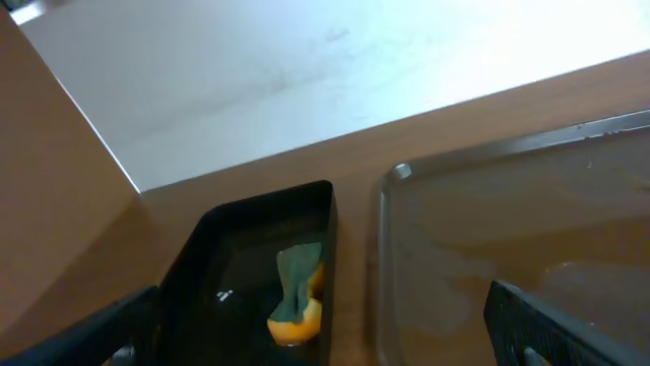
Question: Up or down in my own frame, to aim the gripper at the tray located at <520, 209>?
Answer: down

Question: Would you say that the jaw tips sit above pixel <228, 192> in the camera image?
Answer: no

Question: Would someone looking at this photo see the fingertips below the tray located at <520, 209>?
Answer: yes

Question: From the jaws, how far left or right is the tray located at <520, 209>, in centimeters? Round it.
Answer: right by 19 cm

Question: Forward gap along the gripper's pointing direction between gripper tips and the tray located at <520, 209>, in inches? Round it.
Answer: around 8 in

